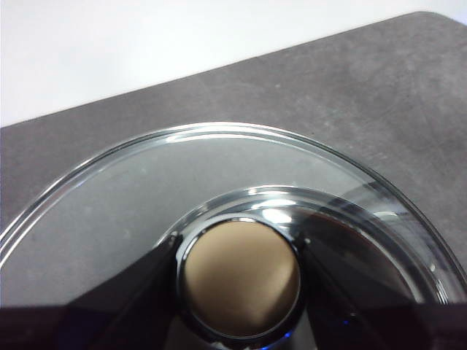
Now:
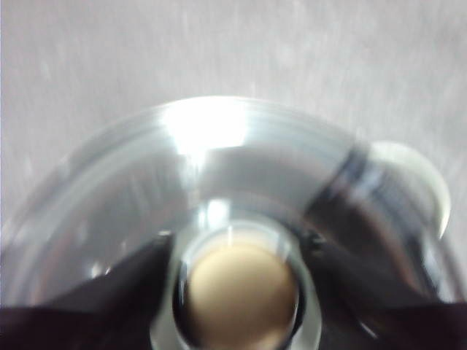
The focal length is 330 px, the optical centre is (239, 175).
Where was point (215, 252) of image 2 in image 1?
moved
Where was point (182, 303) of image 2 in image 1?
on the gripper
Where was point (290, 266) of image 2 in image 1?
on the gripper
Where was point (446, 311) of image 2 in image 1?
on the gripper
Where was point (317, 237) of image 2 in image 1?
on the gripper
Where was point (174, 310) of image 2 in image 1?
on the gripper
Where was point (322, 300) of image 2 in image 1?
on the gripper
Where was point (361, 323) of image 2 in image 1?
on the gripper
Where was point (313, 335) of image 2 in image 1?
on the gripper
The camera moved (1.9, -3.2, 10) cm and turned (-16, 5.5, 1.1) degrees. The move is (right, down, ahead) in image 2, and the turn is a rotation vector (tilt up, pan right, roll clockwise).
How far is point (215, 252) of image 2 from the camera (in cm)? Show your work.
Match in image 1: it moved, so can't triangulate
Estimated depth ≈ 9.9 cm
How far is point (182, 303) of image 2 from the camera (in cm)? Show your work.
Match in image 1: it moves with the camera, so can't triangulate
Estimated depth ≈ 9.1 cm
